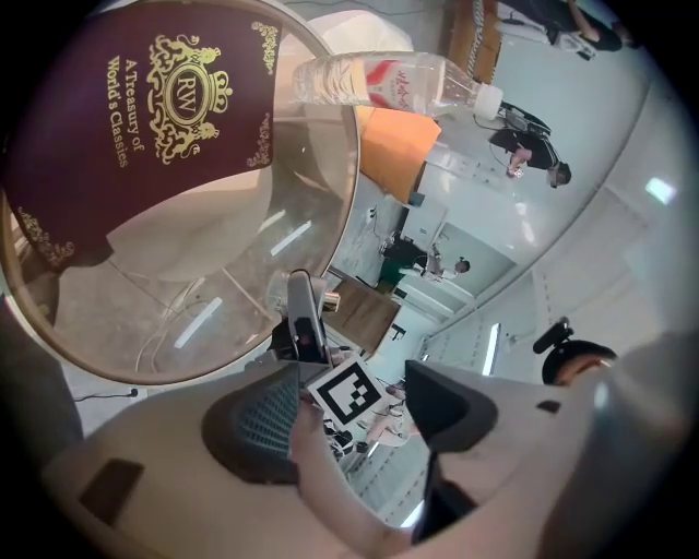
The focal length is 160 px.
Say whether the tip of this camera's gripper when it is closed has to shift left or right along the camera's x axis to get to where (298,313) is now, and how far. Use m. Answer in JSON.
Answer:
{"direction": "left", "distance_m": 0.068}

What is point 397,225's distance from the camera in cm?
327.1

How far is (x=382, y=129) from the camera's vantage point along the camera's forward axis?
23.75 inches

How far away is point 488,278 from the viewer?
10.671 ft

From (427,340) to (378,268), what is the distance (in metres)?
3.410

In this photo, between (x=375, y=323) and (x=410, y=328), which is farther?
(x=410, y=328)

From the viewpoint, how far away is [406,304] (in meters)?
5.713

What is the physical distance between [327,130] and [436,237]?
3106 mm

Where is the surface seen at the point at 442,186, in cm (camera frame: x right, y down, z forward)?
(163.9, -170.3, 249.4)

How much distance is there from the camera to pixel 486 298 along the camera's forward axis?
11.374 ft

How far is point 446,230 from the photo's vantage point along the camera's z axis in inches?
123.45

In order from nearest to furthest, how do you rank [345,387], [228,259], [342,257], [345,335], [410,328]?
1. [345,387]
2. [228,259]
3. [345,335]
4. [342,257]
5. [410,328]

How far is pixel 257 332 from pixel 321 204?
38.9 centimetres

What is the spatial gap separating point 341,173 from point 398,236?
10.530ft

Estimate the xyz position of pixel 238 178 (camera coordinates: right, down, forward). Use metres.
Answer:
(-0.309, -0.281, 0.357)

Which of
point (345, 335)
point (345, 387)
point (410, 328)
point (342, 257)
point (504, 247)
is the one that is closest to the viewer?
point (345, 387)

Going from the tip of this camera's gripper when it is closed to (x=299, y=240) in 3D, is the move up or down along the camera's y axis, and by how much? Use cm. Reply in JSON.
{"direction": "up", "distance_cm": 17.3}

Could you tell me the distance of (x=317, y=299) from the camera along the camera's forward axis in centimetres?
21.3

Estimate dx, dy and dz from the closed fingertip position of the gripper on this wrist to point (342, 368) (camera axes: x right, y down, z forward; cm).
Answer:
(-1.8, 4.1, 5.4)

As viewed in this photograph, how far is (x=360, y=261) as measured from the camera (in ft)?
7.830

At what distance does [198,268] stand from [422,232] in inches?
127.42

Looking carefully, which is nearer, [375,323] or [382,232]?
[375,323]

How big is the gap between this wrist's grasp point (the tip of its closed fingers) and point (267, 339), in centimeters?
39.3

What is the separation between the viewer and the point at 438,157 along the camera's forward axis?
6.614 ft

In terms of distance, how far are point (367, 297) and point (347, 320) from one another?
10.25 inches

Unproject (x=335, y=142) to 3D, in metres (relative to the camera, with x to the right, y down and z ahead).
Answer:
(-0.034, -0.304, 0.298)
